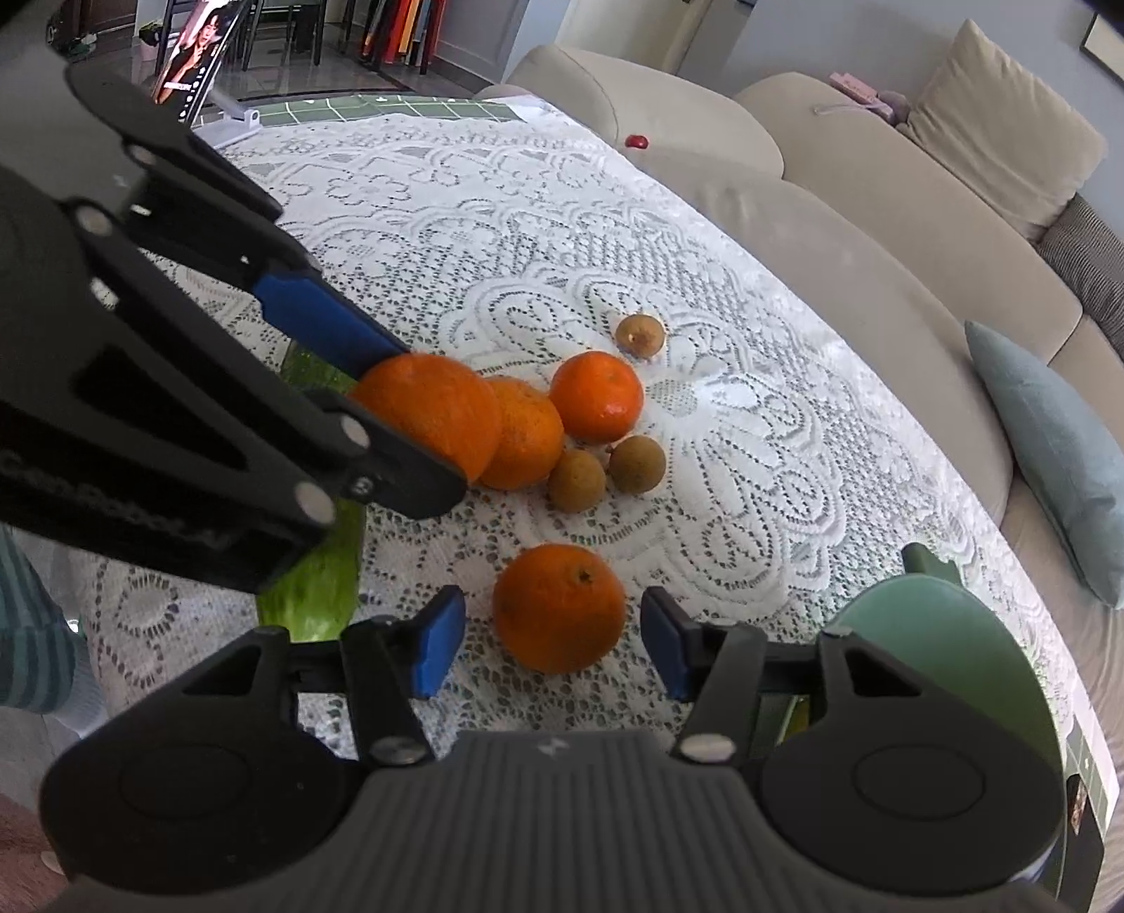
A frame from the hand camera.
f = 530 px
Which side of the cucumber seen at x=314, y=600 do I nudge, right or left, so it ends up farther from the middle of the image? right
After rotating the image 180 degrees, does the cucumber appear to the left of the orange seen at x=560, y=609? no
